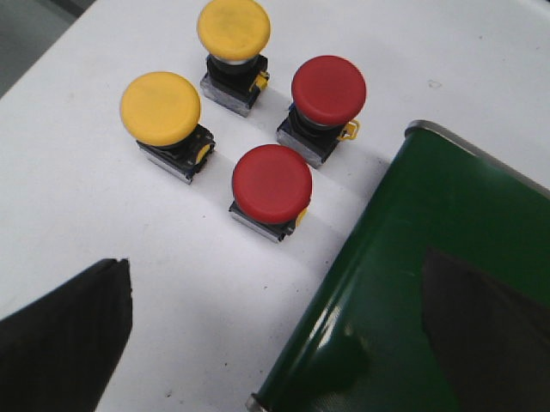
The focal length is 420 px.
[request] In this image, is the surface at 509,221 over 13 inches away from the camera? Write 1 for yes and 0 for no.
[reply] 0
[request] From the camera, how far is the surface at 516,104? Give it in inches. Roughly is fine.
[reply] It's about 12 inches away.
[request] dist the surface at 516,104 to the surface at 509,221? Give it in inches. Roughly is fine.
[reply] Just about 5 inches.
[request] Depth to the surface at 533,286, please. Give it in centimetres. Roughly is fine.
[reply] 20 centimetres, roughly.
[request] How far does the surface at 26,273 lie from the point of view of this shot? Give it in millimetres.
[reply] It's roughly 250 millimetres from the lens.
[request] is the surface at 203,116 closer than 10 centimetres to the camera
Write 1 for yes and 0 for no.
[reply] 0
